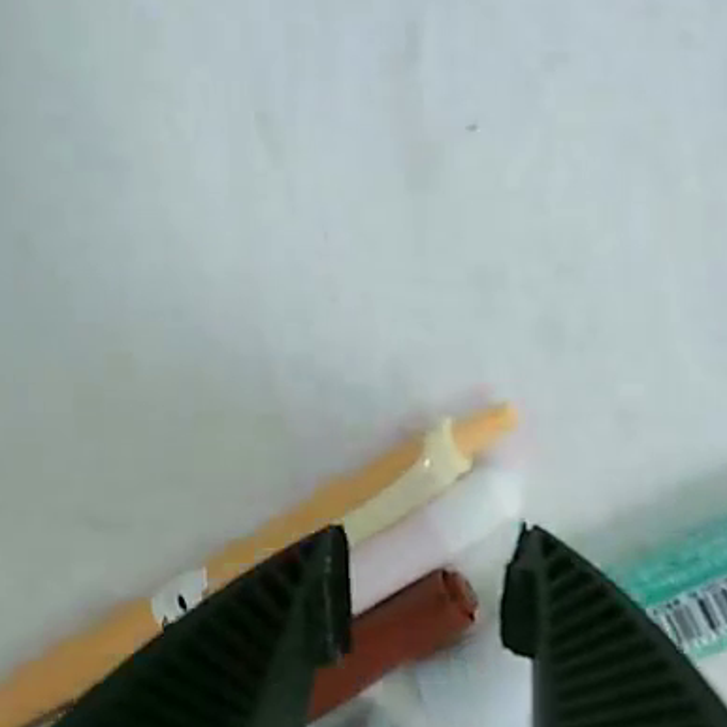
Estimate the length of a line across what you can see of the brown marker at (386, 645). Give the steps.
Real span ≈ 1.2 cm
Edges: (366, 611), (398, 666)
Span in pixels = √((398 − 366)² + (666 − 611)²) = 64 px
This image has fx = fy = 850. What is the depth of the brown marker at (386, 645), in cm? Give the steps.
Depth = focal length × real span ÷ span in pixels = 850 × 1.2 ÷ 64 = 15.9 cm
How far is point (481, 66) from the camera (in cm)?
17.2
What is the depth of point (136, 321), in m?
0.183
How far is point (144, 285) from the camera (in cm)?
18.2
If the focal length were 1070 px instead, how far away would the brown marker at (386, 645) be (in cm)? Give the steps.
Depth = focal length × real span ÷ span in pixels = 1070 × 1.2 ÷ 64 = 20.1 cm
